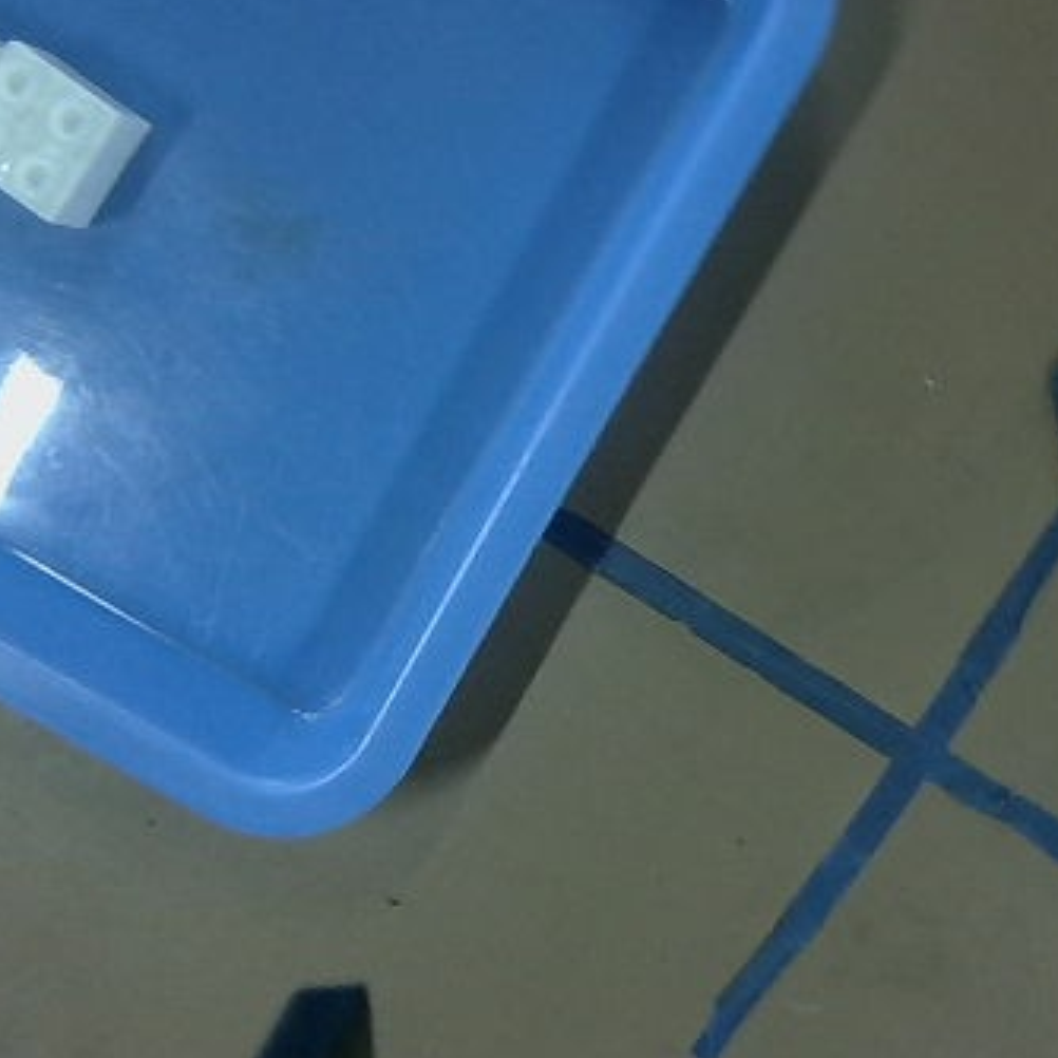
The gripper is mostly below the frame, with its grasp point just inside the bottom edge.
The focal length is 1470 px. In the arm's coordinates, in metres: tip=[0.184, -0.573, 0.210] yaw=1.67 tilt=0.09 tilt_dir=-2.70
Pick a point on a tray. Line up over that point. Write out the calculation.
Tray: pixel (460, 14)
Going straight down, the gripper lands at: (780, 682)
Error right in the picture ~ -0.076 m
Error up in the picture ~ 0.169 m
Picture right, in the arm's axes = (cos(yaw), sin(yaw)) = (cos(1.67), sin(1.67)) = (-0.099, 0.995)
Picture up, in the arm's axes = (-sin(yaw), cos(yaw)) = (-0.995, -0.099)
Move = error right * picture right + error up * picture up = -0.076 * (-0.099, 0.995) + 0.169 * (-0.995, -0.099) = (-0.161, -0.092) m
Target = tip + move = (0.184, -0.573) + (-0.161, -0.092) = (0.023, -0.665) m
Distance to move = sqrt((-0.161)**2 + (-0.092)**2) = 0.185 m
Already lined up (within 0.02 m)? 0.185 >= 0.02, so no
